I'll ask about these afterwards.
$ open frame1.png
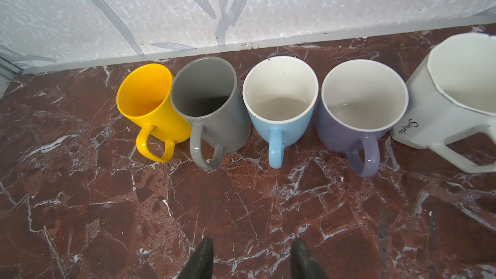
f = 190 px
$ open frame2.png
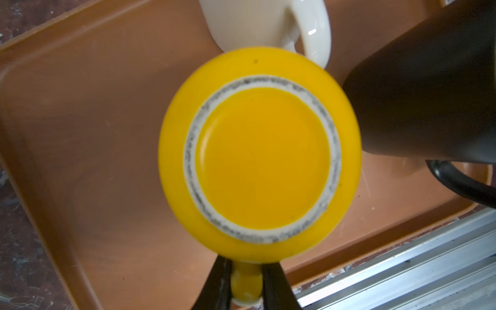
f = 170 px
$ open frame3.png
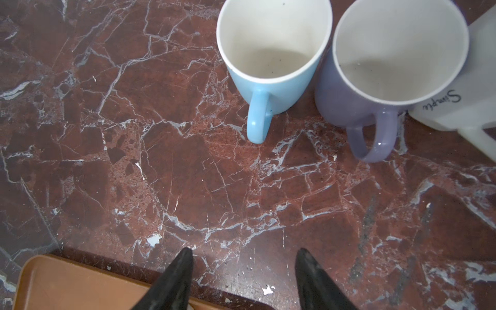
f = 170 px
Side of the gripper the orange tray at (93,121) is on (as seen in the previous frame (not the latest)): left
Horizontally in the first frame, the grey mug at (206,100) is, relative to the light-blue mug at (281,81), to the left.
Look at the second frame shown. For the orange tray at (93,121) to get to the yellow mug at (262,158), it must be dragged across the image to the right.
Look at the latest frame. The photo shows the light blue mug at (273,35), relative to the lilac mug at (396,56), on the left.
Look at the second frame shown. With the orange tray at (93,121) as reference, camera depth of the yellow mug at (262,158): closer.
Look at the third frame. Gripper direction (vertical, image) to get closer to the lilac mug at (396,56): up.
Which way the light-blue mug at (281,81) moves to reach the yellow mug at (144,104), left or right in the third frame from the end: left.
